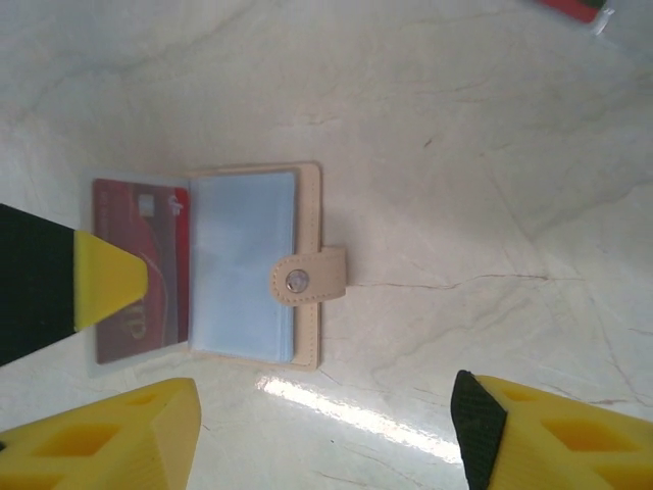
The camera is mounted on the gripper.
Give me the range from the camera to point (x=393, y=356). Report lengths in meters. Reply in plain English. The estimated depth of point (x=393, y=356) from the camera is 0.189 m.
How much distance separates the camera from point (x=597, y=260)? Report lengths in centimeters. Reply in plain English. Point (x=597, y=260) appears at a camera distance of 15.8 cm.
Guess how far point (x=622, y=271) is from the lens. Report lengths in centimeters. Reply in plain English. From the viewpoint of this photo, point (x=622, y=271) is 15.5 cm away.
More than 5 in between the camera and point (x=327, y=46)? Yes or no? Yes
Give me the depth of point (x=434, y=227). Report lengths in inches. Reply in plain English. Point (x=434, y=227) sits 7.1 in from the camera.
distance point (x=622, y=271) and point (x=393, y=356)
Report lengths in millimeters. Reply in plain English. The actual distance between point (x=622, y=271) and point (x=393, y=356) is close to 100 mm.
